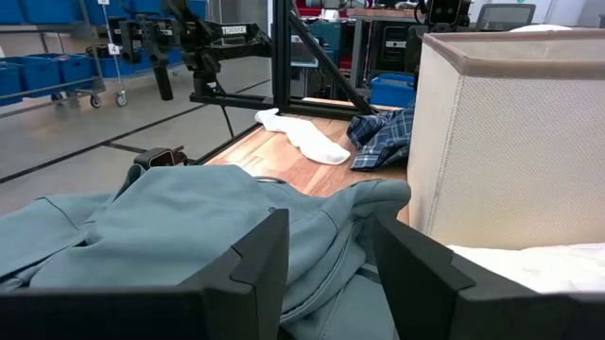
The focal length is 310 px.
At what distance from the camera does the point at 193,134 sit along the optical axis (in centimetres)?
273.4

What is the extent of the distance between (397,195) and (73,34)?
14.084 feet

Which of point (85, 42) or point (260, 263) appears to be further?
point (85, 42)

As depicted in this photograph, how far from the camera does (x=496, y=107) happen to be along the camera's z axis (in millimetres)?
174

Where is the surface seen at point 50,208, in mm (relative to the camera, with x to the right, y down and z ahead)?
(-230, 33, 274)

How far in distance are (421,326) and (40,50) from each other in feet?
14.902

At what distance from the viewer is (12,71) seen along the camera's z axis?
2699 mm

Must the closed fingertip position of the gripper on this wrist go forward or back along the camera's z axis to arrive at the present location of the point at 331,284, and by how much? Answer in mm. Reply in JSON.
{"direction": "forward", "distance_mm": 76}

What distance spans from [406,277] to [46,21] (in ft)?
13.244

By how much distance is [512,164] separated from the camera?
0.188 metres

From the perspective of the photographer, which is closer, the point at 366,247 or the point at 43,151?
the point at 366,247

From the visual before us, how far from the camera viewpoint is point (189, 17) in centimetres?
81.4

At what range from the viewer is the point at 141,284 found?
0.577 feet

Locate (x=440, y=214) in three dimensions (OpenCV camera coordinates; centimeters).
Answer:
(9.7, 3.0, 21.6)

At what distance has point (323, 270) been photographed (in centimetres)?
18.2

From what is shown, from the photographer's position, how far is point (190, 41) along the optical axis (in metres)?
0.833

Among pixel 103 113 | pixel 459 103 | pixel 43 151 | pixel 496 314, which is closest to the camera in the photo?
pixel 496 314

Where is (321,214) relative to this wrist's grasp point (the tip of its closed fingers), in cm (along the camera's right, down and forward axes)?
(0.1, 1.0, 9.7)

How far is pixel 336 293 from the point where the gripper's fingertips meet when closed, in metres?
0.096

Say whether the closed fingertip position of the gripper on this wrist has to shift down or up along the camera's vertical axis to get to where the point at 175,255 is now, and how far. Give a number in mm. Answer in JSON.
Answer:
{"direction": "down", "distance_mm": 32}

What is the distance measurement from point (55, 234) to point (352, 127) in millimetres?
463

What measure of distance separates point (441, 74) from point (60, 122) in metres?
3.725

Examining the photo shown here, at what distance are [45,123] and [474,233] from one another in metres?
3.795

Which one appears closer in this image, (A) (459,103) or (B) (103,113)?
(A) (459,103)

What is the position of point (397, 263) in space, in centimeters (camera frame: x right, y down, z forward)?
(2.5, 2.5, 8.3)

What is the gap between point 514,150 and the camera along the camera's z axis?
18.3 centimetres

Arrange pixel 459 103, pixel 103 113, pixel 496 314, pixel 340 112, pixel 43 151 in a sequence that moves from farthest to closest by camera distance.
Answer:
pixel 103 113 → pixel 43 151 → pixel 340 112 → pixel 459 103 → pixel 496 314
